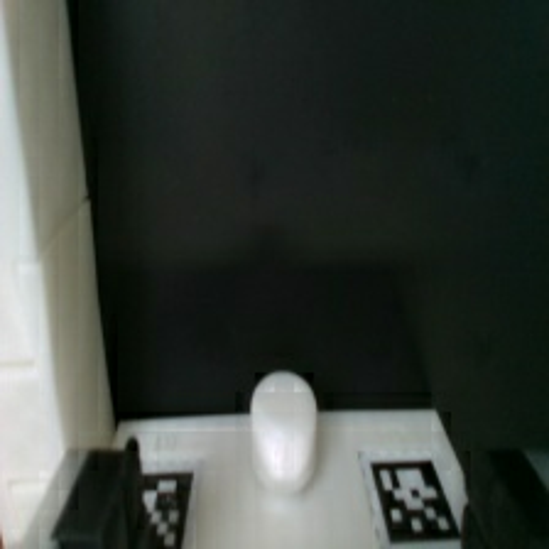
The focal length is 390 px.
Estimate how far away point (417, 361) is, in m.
0.14
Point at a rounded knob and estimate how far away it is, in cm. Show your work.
Pixel: (285, 430)
Opposite edges: (251, 431), (317, 431)
Size in the image = 317 − 251 = 66 px
True size ≈ 1.9 cm
Distance from the camera = focal length × true size / size in the image = 390 × 1.9 / 66 = 11.2 cm
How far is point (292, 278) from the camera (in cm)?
12.9
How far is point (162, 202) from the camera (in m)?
0.12
